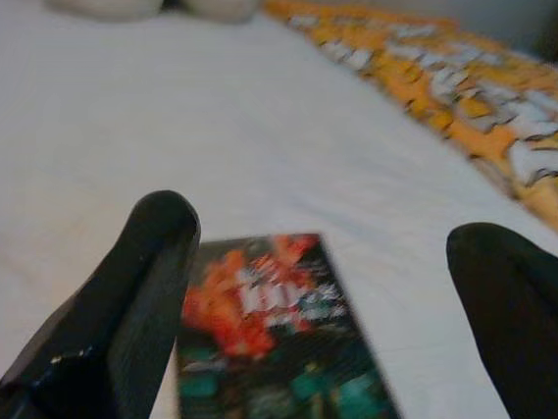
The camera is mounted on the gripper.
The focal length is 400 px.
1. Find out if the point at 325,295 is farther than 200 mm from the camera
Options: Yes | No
Yes
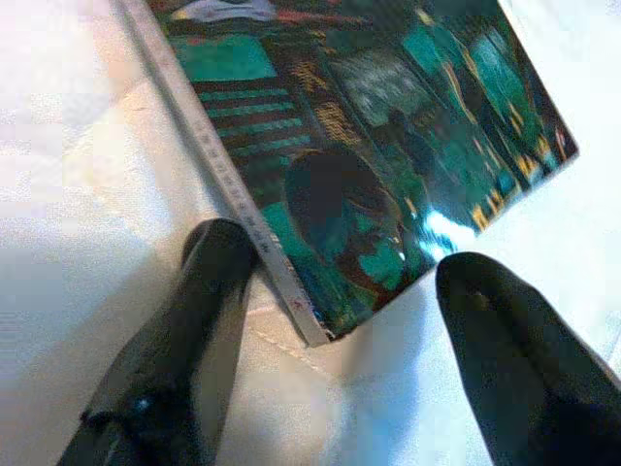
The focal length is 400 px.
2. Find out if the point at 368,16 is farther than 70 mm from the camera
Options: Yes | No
Yes
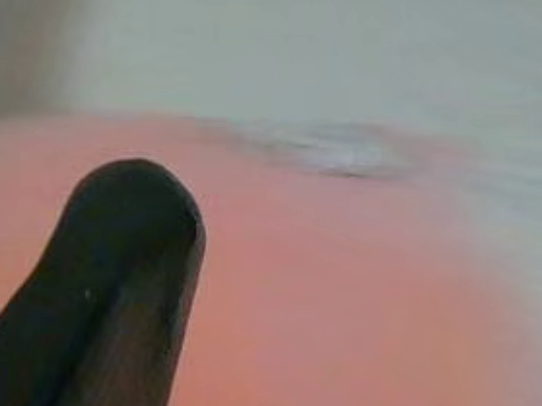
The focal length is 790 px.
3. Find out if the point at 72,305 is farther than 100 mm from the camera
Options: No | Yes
No
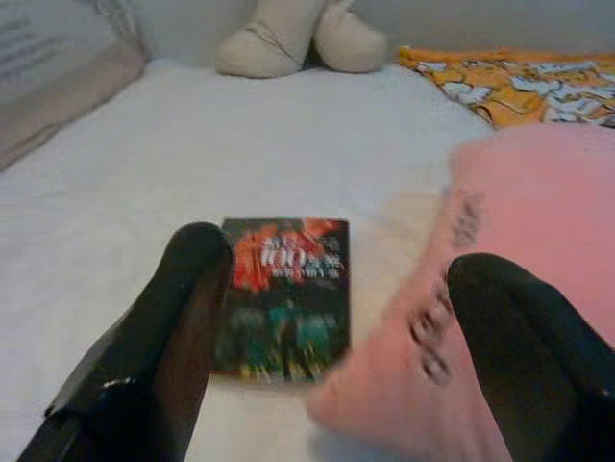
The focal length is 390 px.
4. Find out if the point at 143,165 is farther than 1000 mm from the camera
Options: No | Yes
No
